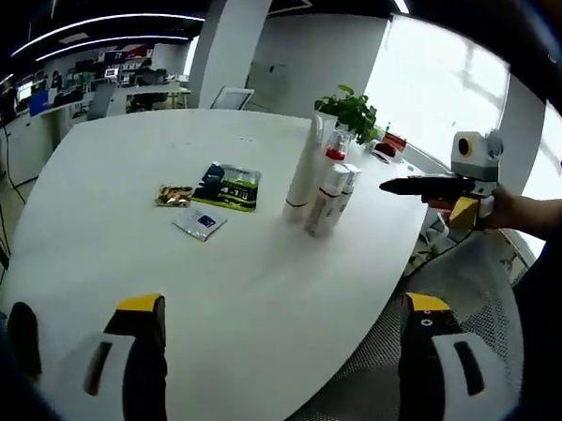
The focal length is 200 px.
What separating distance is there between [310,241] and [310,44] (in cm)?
340.3

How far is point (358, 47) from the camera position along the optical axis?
1.90 m

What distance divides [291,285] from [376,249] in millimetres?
203

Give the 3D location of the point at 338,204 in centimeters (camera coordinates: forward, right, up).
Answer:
(32.1, 9.5, 0.9)

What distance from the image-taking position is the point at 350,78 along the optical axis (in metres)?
2.18

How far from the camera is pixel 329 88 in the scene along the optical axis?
2.43m

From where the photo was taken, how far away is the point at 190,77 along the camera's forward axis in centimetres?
237.0

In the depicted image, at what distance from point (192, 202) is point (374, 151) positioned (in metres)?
1.35

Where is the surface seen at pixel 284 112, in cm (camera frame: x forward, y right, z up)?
(307.1, 6.0, 164.9)

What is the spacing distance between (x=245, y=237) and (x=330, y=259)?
13.7 centimetres

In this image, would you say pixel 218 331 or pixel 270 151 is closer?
pixel 218 331

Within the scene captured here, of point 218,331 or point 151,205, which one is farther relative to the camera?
point 151,205

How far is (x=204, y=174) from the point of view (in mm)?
401

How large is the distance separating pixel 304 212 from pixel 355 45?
298.3 centimetres

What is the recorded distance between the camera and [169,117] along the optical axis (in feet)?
2.34

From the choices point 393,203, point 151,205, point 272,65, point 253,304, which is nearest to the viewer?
point 253,304

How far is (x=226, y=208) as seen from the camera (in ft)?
1.09

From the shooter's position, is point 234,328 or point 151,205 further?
point 151,205

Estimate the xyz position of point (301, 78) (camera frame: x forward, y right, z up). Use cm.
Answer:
(264.7, 32.5, 211.0)

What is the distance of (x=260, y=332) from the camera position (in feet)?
0.60

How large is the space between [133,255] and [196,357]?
15.2 centimetres

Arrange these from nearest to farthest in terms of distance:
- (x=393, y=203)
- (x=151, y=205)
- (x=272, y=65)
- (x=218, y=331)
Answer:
(x=218, y=331) → (x=151, y=205) → (x=393, y=203) → (x=272, y=65)

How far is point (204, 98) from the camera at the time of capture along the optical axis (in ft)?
7.88
